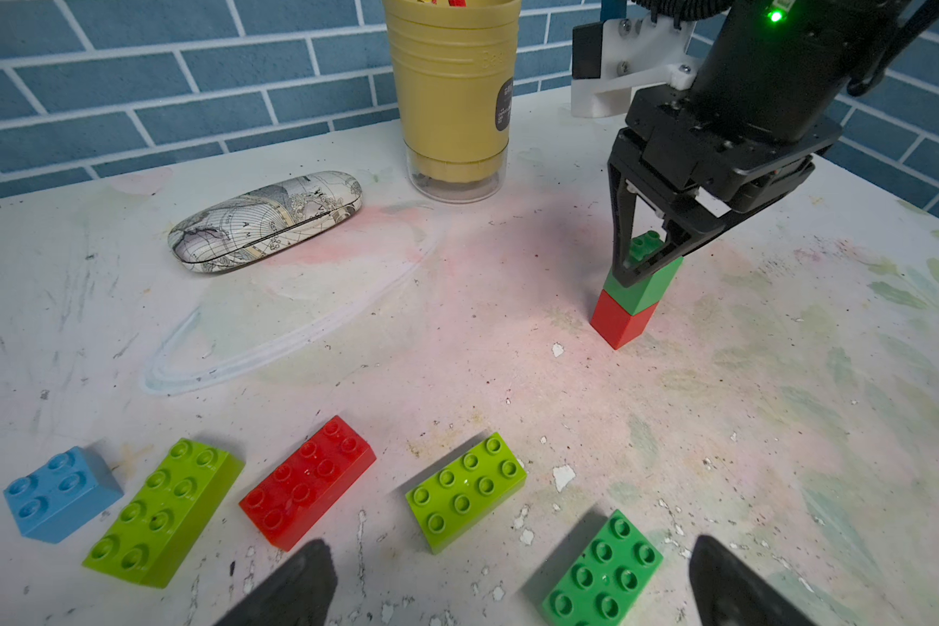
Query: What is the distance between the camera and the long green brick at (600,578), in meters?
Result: 0.187 m.
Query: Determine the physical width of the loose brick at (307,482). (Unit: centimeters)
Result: 3.6 cm.
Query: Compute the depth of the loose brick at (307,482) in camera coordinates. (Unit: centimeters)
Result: 20.5 cm.
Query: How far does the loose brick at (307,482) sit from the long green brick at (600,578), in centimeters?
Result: 16.6 cm.
